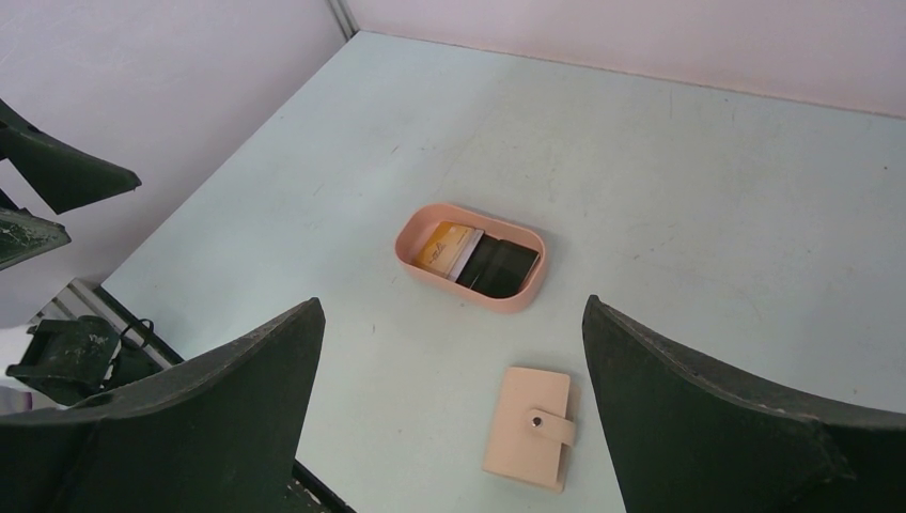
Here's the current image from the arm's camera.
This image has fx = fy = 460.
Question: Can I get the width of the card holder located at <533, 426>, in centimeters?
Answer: Around 7.9 cm across.

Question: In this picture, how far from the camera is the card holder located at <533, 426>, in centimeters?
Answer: It's 44.1 cm away.

